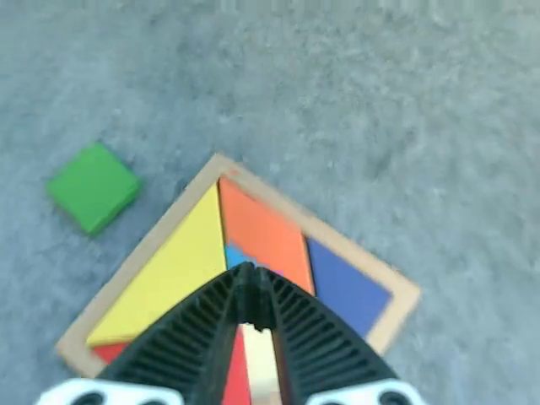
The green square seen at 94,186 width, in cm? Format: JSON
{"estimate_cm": 3.4}

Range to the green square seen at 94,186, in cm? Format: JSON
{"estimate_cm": 19.3}

